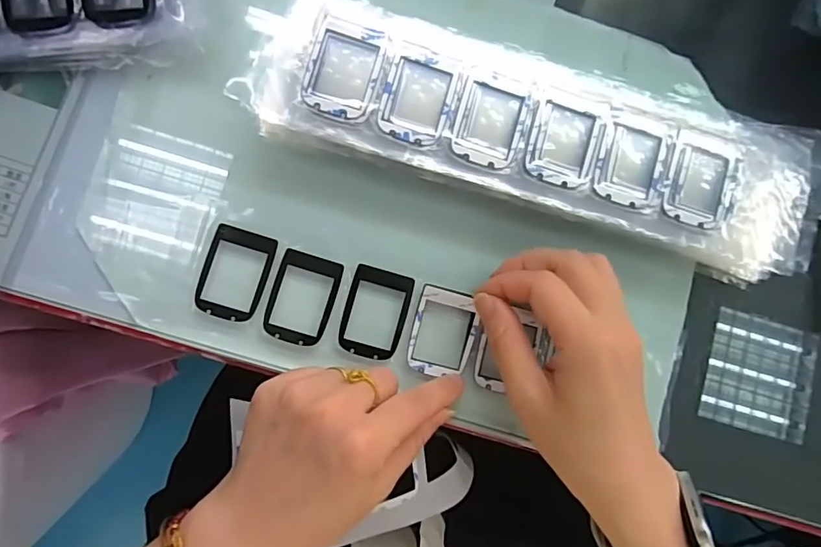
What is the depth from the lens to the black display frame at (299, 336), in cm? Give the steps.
Edge pixels: (315, 256), (288, 342)
Real size across the view ≈ 5.2 cm
Apparent size = √((315 − 288)² + (342 − 256)²) = 90 px
Focal length ≈ 510 px
Depth = focal length × real size ÷ apparent size = 510 × 5.2 ÷ 90 = 29.5 cm
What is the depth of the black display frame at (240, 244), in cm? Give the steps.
Edge pixels: (249, 231), (220, 318)
Real size across the view ≈ 5.3 cm
Apparent size = √((249 − 220)² + (318 − 231)²) = 92 px
Depth = focal length × real size ÷ apparent size = 510 × 5.3 ÷ 92 = 29.4 cm
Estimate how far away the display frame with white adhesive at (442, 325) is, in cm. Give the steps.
Edge pixels: (453, 291), (431, 377)
Real size across the view ≈ 5.2 cm
Apparent size = √((453 − 431)² + (377 − 291)²) = 89 px
Depth = focal length × real size ÷ apparent size = 510 × 5.2 ÷ 89 = 29.8 cm
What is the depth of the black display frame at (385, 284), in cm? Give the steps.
Edge pixels: (387, 270), (362, 357)
Real size across the view ≈ 5.3 cm
Apparent size = √((387 − 362)² + (357 − 270)²) = 91 px
Depth = focal length × real size ÷ apparent size = 510 × 5.3 ÷ 91 = 29.7 cm
